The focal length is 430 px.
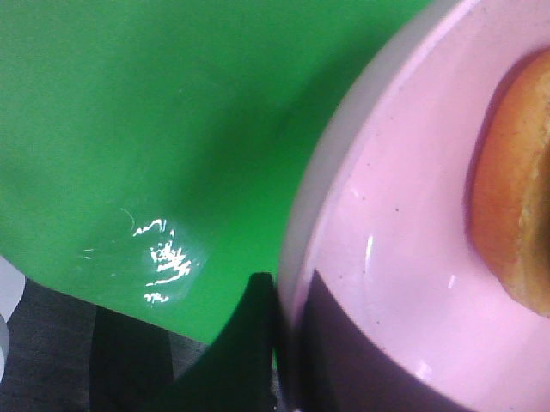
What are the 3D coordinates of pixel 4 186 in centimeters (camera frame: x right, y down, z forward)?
(-11.2, -0.2, 17.9)

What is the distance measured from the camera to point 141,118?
0.634ft

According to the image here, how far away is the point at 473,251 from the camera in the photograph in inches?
6.13

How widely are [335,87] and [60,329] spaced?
0.935m

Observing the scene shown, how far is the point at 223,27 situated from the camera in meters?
0.196

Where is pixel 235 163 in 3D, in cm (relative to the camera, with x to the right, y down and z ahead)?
(-2.1, -1.4, 21.8)

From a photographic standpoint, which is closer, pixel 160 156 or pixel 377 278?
pixel 377 278

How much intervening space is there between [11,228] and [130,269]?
5.4 centimetres

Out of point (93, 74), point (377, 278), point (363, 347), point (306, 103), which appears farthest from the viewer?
point (306, 103)

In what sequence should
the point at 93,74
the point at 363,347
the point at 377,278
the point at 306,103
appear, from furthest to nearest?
the point at 306,103, the point at 93,74, the point at 377,278, the point at 363,347

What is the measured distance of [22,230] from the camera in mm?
186

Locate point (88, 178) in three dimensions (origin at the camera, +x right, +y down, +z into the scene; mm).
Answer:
(-83, -5, 191)

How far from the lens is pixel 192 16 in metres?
0.190

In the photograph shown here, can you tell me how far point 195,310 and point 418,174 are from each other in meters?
0.147

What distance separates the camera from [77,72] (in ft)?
0.584

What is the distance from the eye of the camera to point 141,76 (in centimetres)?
18.8

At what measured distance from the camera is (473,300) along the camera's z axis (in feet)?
0.520

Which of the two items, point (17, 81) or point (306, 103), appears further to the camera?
point (306, 103)

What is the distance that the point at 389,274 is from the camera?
0.143 meters

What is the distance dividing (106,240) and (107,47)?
86 millimetres

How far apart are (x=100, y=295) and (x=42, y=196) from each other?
5.5cm

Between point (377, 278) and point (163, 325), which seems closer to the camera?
point (377, 278)
